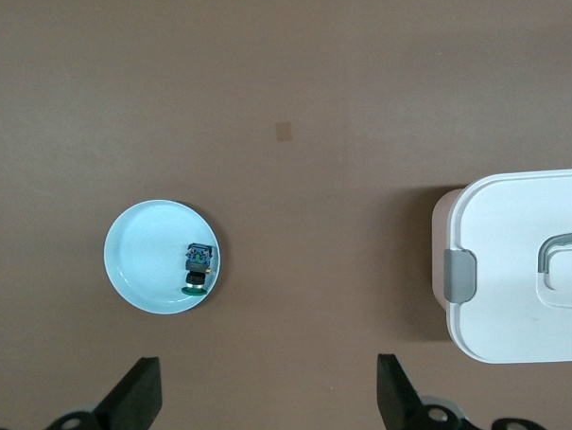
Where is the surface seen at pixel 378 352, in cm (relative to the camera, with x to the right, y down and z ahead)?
(15.5, 23.0, 60.3)

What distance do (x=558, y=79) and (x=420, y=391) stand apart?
542mm

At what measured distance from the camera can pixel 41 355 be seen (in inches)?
24.60

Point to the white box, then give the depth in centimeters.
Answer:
(518, 266), 42.6 centimeters

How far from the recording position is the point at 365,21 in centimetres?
54.9

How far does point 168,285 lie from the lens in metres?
0.60

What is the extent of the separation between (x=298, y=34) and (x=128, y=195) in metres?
0.36

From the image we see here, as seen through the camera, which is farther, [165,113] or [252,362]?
[252,362]

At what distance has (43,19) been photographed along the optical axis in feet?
1.86

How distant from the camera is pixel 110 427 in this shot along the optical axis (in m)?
0.11

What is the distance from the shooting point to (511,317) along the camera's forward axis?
43.3cm

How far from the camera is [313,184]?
0.58 meters

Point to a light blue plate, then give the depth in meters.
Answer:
[144,252], 0.597 meters

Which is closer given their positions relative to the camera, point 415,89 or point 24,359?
point 415,89

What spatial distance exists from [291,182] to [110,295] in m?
0.35

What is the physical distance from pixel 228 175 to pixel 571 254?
18.50 inches

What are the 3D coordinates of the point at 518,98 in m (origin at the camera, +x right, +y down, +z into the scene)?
(0.356, -0.177, 0.552)

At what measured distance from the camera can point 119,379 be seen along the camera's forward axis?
24.59 inches
